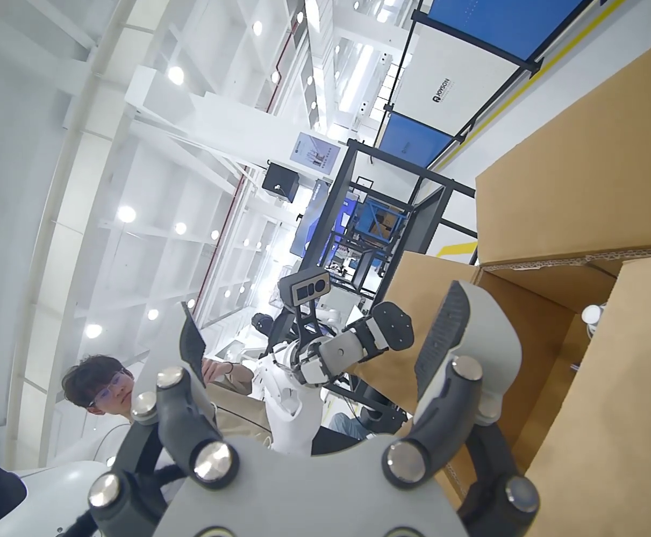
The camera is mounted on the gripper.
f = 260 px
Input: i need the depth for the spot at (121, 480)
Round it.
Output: From the lens, the spot at (121, 480) is about 0.06 metres away.
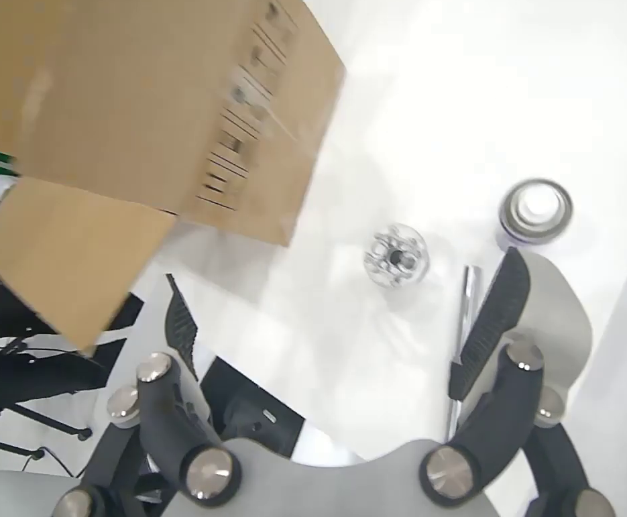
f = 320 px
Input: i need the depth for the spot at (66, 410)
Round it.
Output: From the lens, the spot at (66, 410) is about 1.59 metres away.
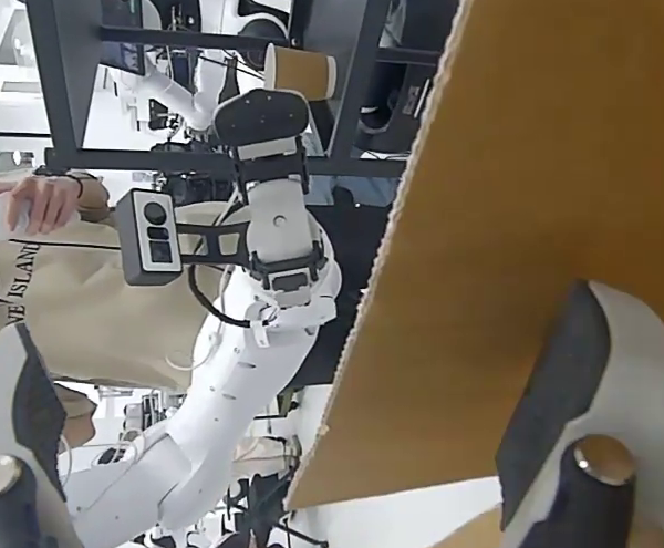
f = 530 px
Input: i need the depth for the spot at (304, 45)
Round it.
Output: From the lens, the spot at (304, 45) is about 0.84 metres away.
